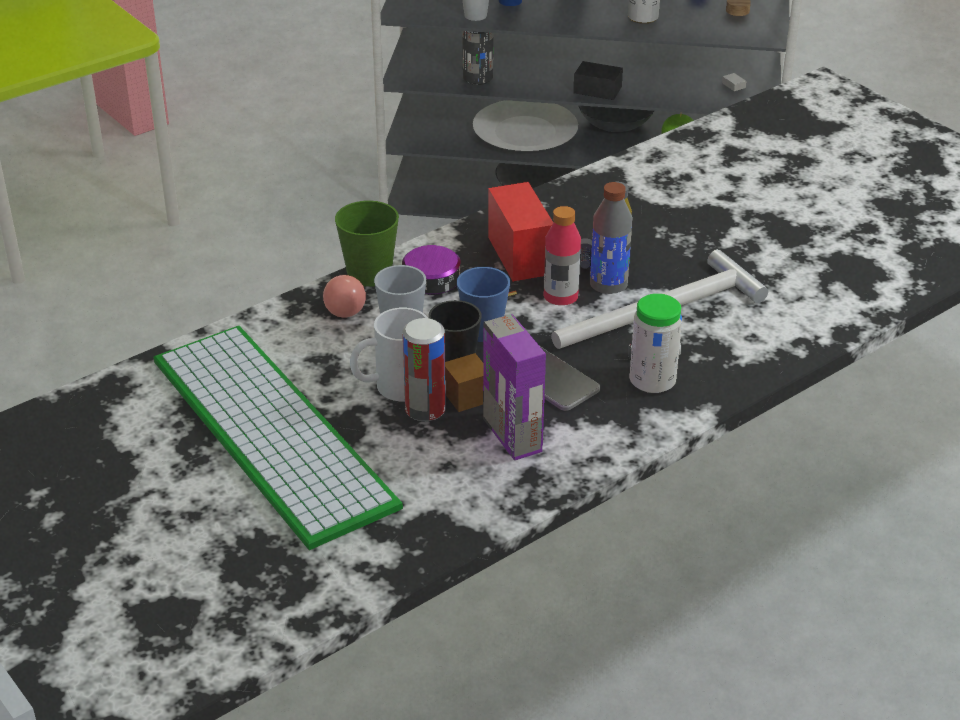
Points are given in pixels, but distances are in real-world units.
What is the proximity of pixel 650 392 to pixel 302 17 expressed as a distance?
8.796 ft

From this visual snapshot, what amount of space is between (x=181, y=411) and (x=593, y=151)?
172.2 centimetres

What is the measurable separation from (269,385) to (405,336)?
8.70 inches

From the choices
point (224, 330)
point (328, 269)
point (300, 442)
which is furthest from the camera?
point (328, 269)

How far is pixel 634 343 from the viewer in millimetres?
2100

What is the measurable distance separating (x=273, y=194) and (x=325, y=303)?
1.576 meters

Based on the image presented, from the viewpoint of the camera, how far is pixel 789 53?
3.308 meters

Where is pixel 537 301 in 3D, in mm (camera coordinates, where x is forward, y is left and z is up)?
(2296, -82, 84)

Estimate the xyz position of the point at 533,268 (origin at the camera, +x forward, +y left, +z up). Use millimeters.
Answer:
(2333, -78, 133)

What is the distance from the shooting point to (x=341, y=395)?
6.976 feet

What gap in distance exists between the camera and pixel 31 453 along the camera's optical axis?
6.669ft

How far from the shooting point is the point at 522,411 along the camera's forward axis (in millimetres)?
1979

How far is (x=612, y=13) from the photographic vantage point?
3.442 metres

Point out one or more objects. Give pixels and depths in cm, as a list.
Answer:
- cup (367, 238): 225.7 cm
- block (518, 229): 228.6 cm

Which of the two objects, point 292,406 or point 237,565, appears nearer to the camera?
point 237,565

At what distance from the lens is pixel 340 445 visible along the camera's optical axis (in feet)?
6.629

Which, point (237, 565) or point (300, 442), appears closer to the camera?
point (237, 565)

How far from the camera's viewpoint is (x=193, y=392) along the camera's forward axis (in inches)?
82.83
